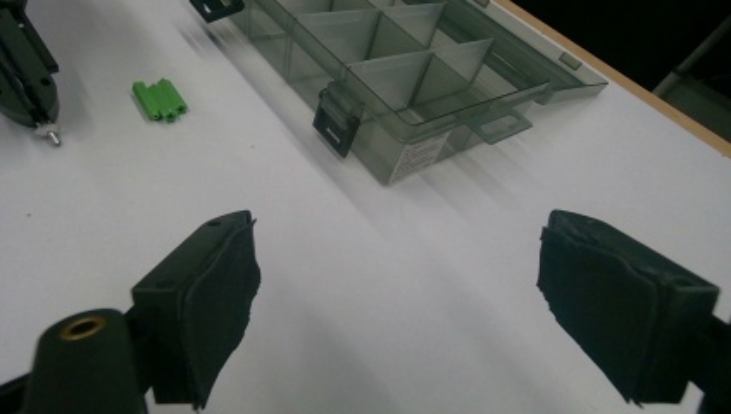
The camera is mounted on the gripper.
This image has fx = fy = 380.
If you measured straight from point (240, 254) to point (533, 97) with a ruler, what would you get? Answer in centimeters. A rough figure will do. roughly 20 cm
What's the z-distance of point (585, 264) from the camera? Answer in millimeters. Around 75 mm.
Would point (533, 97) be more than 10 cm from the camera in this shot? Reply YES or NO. YES
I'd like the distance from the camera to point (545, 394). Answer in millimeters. About 147 mm.
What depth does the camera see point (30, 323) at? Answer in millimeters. Depth: 118 mm.
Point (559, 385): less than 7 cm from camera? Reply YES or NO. NO
